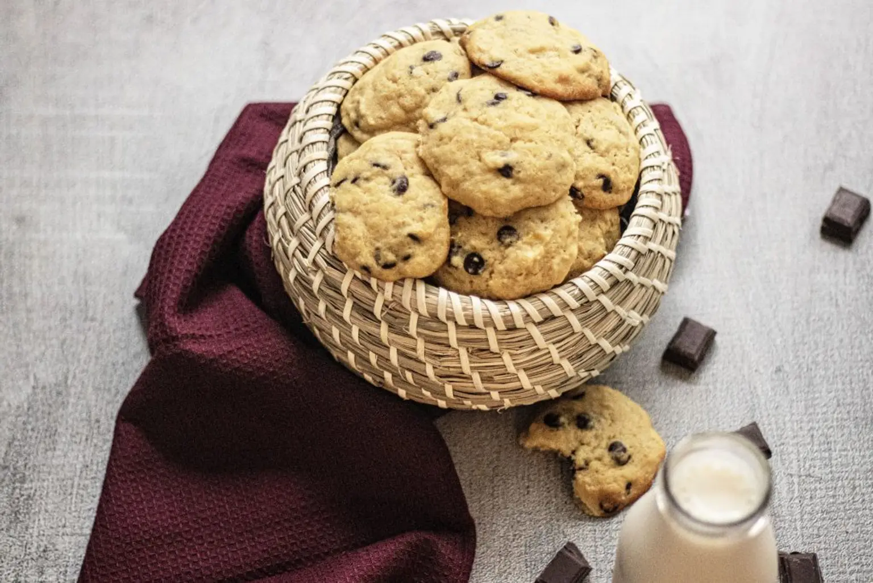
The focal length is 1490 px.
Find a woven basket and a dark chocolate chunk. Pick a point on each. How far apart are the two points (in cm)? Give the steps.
Woven basket: pixel (445, 320), depth ≈ 67.6 cm
Dark chocolate chunk: pixel (689, 344), depth ≈ 79.1 cm
Gap across the image ≈ 13.1 cm
Depth gap = 79.1 − 67.6 = 11.5 cm
Total distance = √(gap across the image² + depth gap²) = √(13.1² + 11.5²) = 17.4 cm
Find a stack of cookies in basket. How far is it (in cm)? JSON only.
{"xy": [485, 161], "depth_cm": 66.8}
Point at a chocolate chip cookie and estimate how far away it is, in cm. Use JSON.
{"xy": [497, 146], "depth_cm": 67.4}
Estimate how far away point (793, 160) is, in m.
0.868
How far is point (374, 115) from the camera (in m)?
0.713
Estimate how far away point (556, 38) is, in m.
0.712
